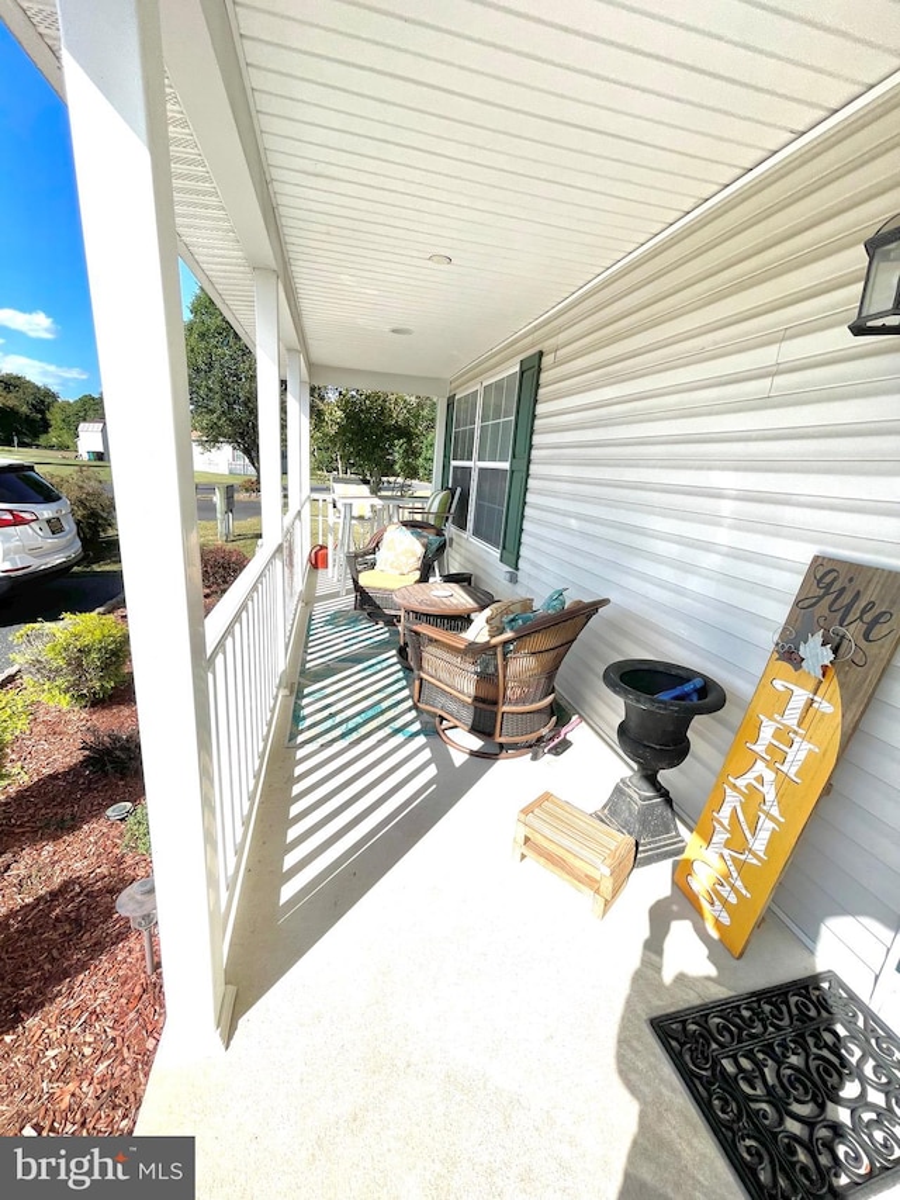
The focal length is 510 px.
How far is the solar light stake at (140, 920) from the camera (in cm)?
149.1
